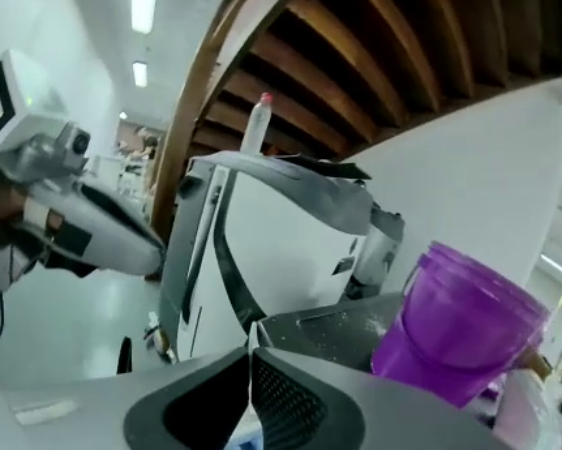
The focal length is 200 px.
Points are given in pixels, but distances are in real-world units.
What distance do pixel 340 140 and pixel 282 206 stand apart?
1.490 meters

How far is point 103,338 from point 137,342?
204 mm

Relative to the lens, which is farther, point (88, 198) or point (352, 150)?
point (352, 150)

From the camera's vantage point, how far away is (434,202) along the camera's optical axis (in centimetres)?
121.1

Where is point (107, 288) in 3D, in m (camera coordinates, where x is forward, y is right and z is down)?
(1.064, -1.269, 0.442)

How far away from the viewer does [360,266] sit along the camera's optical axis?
1.005 meters

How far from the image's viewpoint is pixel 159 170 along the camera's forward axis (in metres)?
1.174

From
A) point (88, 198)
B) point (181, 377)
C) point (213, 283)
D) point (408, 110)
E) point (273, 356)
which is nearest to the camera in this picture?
point (181, 377)

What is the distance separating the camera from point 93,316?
0.802 meters

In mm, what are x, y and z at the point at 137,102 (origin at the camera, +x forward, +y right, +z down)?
(3312, -2981, -2797)

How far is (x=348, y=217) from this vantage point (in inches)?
19.52

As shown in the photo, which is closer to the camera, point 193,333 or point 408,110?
point 193,333

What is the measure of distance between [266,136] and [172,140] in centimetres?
70.9

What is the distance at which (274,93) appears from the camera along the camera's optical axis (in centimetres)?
118.2

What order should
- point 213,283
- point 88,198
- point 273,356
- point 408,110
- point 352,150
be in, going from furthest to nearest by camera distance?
point 352,150 > point 408,110 > point 213,283 > point 88,198 > point 273,356

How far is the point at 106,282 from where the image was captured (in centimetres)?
111.4

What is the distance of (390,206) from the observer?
1426 millimetres

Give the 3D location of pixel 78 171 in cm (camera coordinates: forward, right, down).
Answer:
(11.4, -16.6, -5.2)

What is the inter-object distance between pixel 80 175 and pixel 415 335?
34.4 cm

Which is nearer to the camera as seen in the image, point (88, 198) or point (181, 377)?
point (181, 377)

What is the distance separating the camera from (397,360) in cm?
17.1

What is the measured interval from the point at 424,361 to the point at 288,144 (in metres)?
1.730

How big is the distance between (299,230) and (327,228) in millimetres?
69
